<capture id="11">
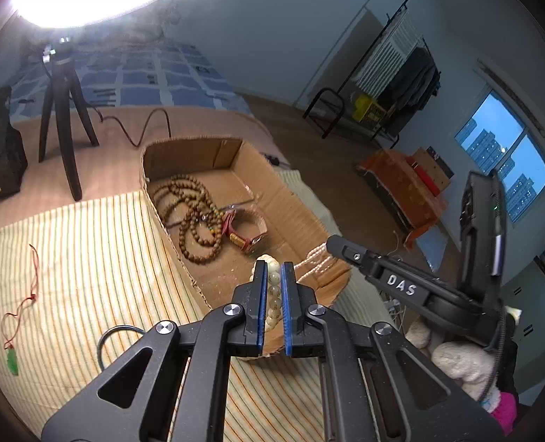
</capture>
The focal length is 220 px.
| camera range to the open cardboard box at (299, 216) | 1 ft. |
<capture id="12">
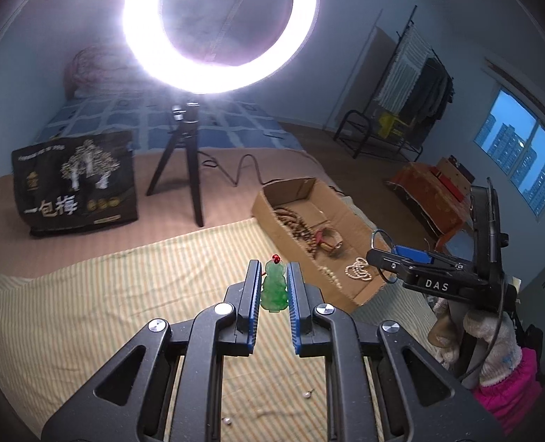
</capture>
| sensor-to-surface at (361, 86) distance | 6 ft. |
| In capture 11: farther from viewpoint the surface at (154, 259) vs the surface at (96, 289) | The surface at (154, 259). |
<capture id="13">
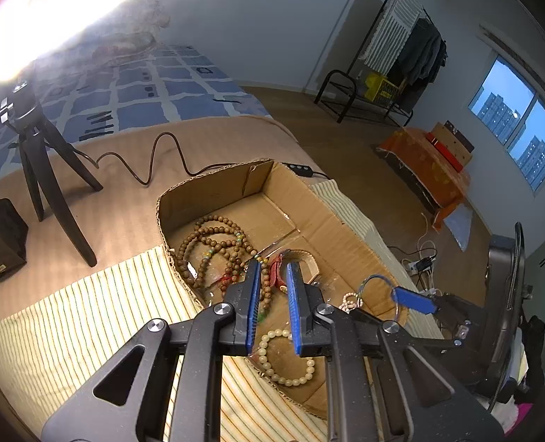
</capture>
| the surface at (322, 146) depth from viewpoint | 4 ft. |
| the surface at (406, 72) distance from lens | 4 ft. |
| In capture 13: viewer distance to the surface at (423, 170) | 4 ft. |
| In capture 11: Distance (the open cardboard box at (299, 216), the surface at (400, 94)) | 7 ft. |
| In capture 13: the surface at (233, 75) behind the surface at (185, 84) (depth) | 3 ft. |
